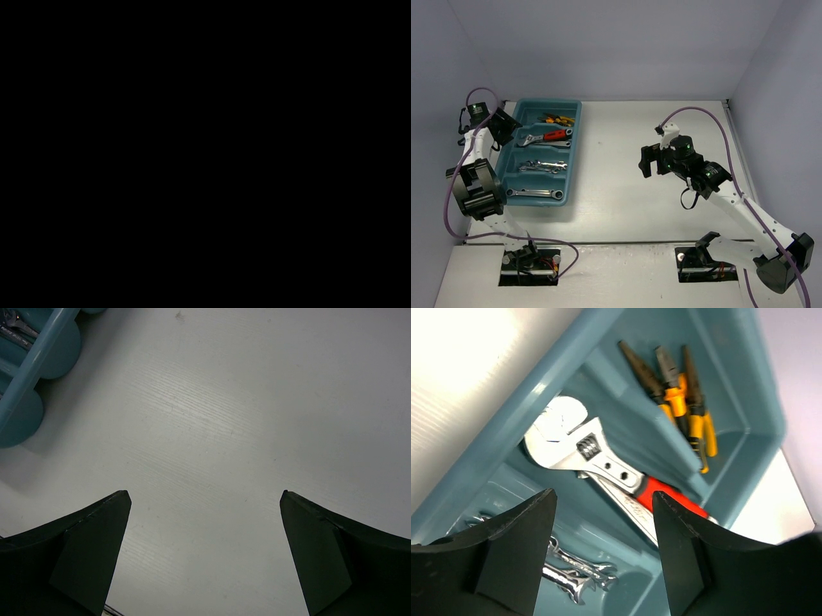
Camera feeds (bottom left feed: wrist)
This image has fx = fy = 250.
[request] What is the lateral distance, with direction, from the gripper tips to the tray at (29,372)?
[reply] Left by 0.224 m
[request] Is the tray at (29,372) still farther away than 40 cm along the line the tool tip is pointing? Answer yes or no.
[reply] No
